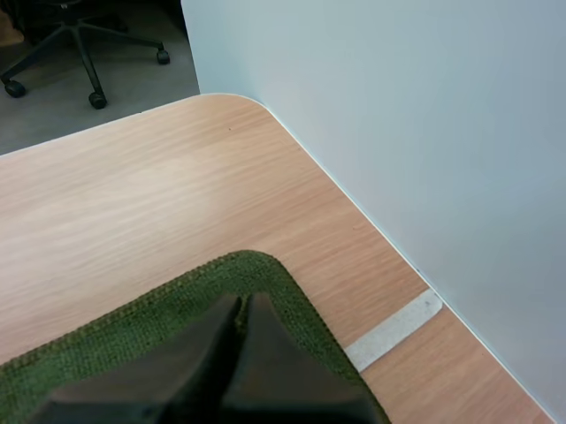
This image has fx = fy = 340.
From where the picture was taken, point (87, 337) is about 154 millimetres away.
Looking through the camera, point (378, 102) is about 153 millimetres away.
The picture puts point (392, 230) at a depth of 187 millimetres.
